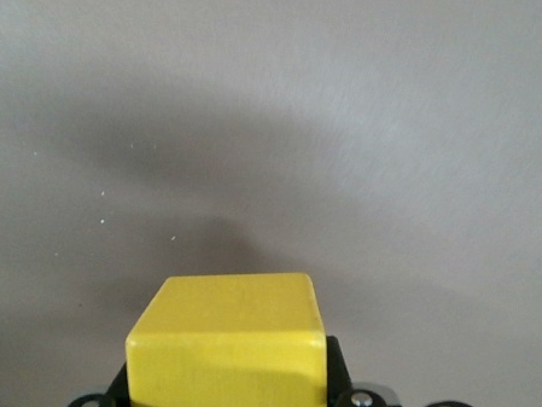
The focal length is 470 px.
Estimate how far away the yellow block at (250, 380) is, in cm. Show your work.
Actual span ≈ 4.9 cm
Endpoints: (128, 380), (325, 380)
Apparent span = 325 − 128 = 197 px
Depth = focal length × actual span / apparent span = 470 × 4.9 / 197 = 11.7 cm
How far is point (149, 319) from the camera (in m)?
0.125
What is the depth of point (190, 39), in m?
0.224
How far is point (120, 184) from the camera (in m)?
0.233
